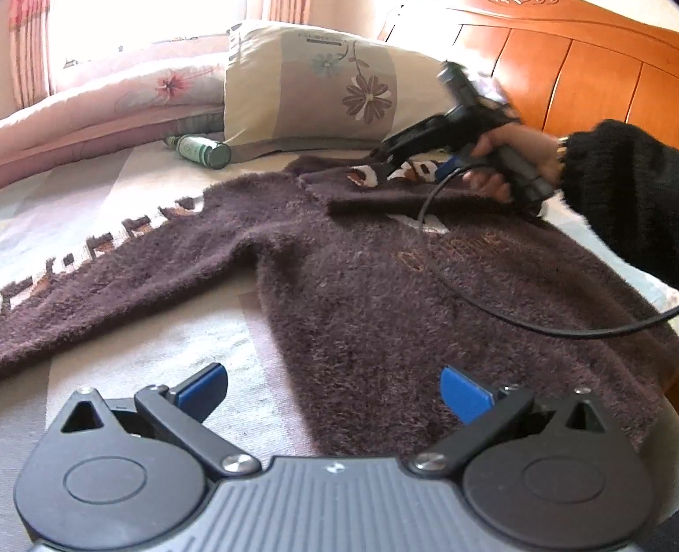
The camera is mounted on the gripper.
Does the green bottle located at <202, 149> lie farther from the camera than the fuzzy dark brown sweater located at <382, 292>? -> yes
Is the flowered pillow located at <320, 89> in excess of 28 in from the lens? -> no
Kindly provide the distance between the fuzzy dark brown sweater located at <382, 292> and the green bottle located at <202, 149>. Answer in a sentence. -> Going straight from the fuzzy dark brown sweater located at <382, 292> to the green bottle located at <202, 149> covers 43.2 cm.
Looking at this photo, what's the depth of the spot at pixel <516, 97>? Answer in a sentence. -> The estimated depth of the spot at pixel <516, 97> from the camera is 85.4 cm.
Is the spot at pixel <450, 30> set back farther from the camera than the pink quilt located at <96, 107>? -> yes
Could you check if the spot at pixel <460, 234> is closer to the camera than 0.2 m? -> no
